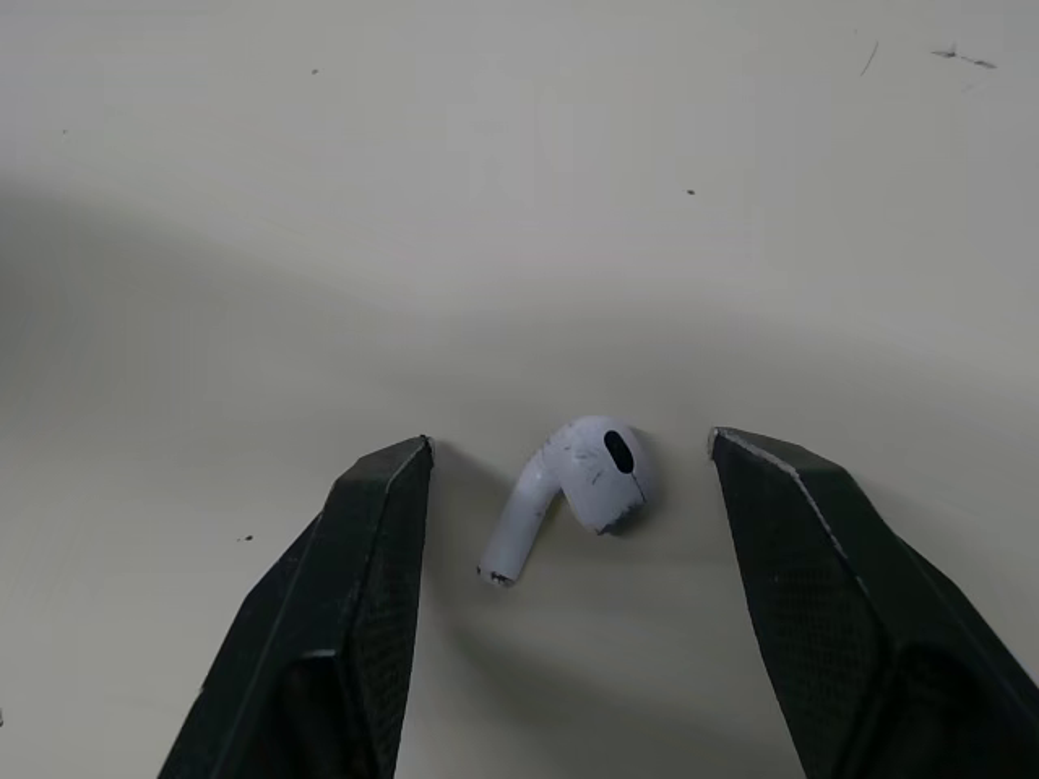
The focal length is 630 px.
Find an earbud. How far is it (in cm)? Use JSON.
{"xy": [593, 458], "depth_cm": 9.4}
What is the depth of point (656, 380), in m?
0.104
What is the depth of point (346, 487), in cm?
7.5
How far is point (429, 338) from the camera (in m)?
0.108
